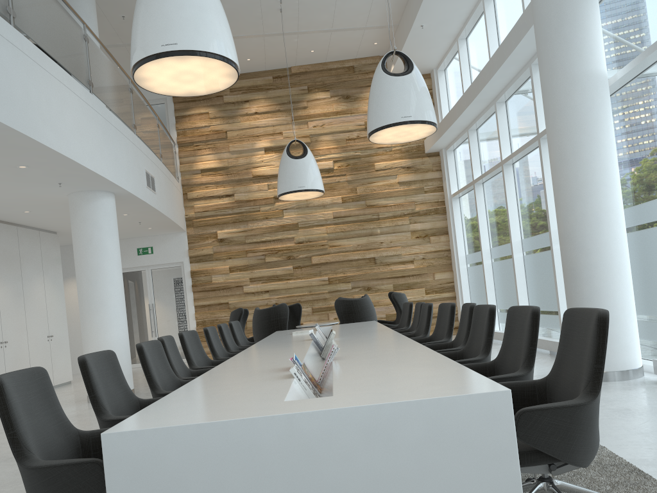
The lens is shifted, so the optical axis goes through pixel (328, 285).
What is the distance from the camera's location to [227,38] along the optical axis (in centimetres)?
456

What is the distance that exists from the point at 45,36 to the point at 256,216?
7.21 m

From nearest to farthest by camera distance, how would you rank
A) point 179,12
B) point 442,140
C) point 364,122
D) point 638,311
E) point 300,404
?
point 300,404, point 179,12, point 638,311, point 442,140, point 364,122

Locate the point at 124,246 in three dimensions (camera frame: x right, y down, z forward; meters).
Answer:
(-4.89, -0.93, 13.60)

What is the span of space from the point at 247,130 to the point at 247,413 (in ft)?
40.1

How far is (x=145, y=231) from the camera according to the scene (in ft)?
42.1

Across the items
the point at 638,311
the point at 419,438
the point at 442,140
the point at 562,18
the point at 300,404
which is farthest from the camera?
the point at 442,140

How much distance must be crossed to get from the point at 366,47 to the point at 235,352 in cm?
876

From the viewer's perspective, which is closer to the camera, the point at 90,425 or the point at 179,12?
the point at 179,12

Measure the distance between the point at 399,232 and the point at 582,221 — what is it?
7551 mm

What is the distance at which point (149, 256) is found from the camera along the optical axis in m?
13.6

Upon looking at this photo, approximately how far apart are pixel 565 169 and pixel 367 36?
7813mm

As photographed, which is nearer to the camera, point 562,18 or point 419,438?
point 419,438

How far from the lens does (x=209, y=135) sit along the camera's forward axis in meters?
13.5

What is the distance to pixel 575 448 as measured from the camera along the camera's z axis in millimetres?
2299

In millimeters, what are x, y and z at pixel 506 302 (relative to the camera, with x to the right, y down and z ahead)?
(3384, 318, 10814)

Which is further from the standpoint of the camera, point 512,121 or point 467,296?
point 467,296

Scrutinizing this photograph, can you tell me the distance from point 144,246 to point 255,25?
5629 mm

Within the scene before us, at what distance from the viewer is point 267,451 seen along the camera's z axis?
2.06 meters

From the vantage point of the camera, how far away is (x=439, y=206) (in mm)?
13288

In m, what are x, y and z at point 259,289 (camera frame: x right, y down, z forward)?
(-1.62, 0.09, 13.40)

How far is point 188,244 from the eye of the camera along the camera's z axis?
13.5 metres

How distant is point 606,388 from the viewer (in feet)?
17.9
